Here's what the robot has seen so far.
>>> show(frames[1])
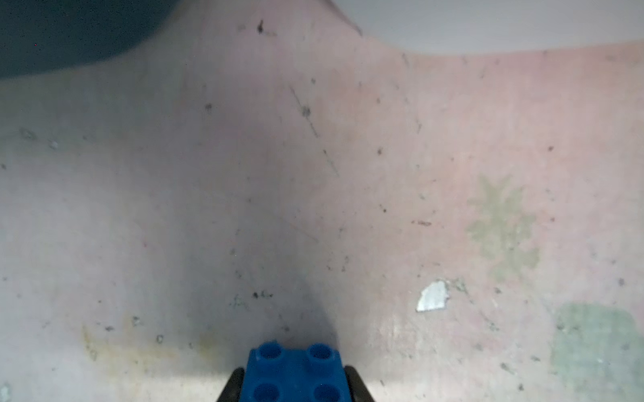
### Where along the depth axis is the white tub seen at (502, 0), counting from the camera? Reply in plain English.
3 in, roughly.

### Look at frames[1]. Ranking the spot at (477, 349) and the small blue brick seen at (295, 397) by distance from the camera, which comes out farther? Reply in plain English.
The spot at (477, 349) sits farther back.

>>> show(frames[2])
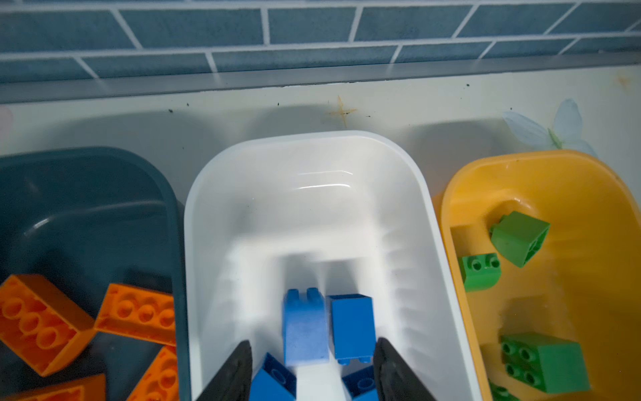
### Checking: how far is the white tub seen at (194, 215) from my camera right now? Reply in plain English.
It's 6 in away.

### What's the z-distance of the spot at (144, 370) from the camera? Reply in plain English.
Roughly 7 in from the viewpoint.

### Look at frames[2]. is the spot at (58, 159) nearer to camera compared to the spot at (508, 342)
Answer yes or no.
yes

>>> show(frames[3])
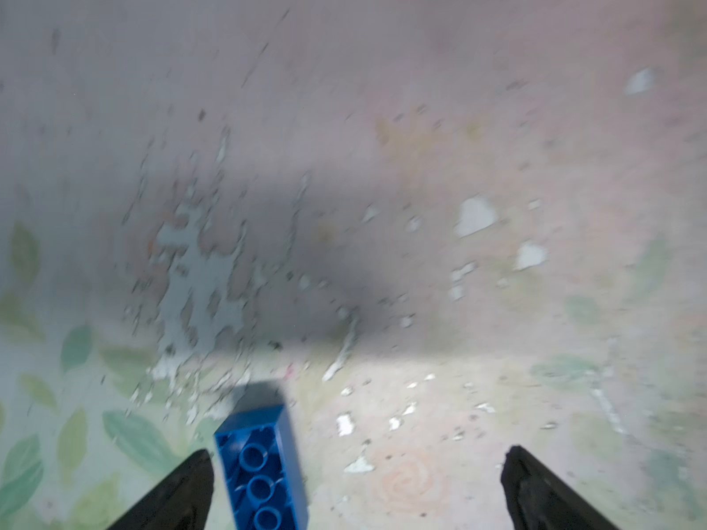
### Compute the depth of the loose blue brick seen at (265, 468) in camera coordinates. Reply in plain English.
That's 6 in.

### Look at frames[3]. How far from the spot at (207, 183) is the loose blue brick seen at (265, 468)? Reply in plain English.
5 in

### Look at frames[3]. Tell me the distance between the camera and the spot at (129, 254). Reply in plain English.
6 in, roughly.

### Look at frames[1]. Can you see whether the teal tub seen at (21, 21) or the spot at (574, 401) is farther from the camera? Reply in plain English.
The spot at (574, 401) sits farther back.

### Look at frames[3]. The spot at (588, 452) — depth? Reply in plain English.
Its depth is about 6 in.

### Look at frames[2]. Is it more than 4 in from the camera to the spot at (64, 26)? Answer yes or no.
yes

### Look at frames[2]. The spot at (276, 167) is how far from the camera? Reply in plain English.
I'd estimate 7 in.

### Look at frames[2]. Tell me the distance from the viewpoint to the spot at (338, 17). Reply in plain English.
9 in, roughly.

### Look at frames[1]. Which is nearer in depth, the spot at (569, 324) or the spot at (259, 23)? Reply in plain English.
The spot at (259, 23) is nearer the lens.

